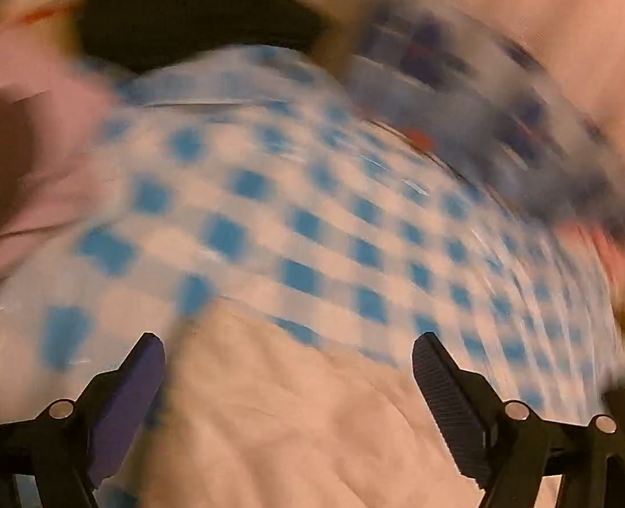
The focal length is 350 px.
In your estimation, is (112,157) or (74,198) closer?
(74,198)

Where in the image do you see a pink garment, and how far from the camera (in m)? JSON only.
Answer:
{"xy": [66, 126], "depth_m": 0.176}

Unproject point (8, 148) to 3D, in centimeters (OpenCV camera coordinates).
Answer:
(-15.1, -5.2, 12.4)

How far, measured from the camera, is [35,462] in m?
0.05

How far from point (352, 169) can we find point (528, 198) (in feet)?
2.50

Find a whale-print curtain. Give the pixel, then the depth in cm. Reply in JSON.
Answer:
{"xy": [489, 97], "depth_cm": 85.1}

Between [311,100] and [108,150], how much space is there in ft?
1.37

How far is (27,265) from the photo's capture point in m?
0.19

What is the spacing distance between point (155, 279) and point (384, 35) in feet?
2.58

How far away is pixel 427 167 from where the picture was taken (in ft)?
2.44

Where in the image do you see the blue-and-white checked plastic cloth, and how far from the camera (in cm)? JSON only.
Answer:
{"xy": [289, 211], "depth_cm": 49.7}

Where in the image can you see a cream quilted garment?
(305, 447)

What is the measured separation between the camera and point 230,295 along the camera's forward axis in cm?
35.6

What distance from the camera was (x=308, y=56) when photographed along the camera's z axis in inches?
27.00

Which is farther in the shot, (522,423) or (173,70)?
(173,70)

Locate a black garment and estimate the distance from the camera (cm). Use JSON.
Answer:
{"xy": [185, 12], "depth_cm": 45.3}

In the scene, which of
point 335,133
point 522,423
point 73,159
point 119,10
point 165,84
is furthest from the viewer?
point 335,133

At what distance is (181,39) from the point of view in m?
0.47

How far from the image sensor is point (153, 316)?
0.27 m

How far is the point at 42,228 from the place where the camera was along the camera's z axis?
19.3 cm

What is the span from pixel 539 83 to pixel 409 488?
105.1 centimetres

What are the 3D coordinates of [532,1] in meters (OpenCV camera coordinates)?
(0.630, -0.682, 0.655)
